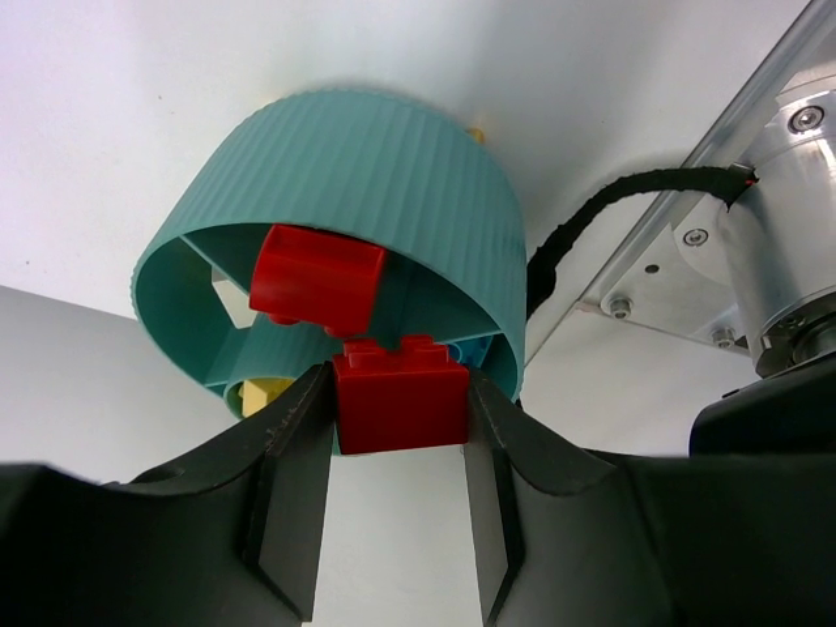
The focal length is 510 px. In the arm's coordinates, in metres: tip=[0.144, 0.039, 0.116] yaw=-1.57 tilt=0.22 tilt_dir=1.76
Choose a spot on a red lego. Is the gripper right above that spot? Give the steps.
Red lego: at (401, 399)
Where the gripper would land: (399, 377)
Gap right in the picture ≈ 0.005 m
Gap up in the picture ≈ 0.014 m, ignoring height (the point only appears below the landing spot because of the viewpoint)
Picture right, in the arm's axes = (cos(yaw), sin(yaw)) = (cos(-1.57), sin(-1.57)) = (0.001, -1.000)
Picture up, in the arm's axes = (-sin(yaw), cos(yaw)) = (1.000, 0.001)
Move = gap right · picture right + gap up · picture up = 0.005 · (0.001, -1.000) + 0.014 · (1.000, 0.001) = (0.014, -0.005) m
Target = tip + move = (0.144, 0.039) + (0.014, -0.005) = (0.158, 0.034) m
Distance to move = √(0.014² + (-0.005)²) = 0.015 m
Lined up (within 0.02 m)? 0.015 < 0.02, so yes
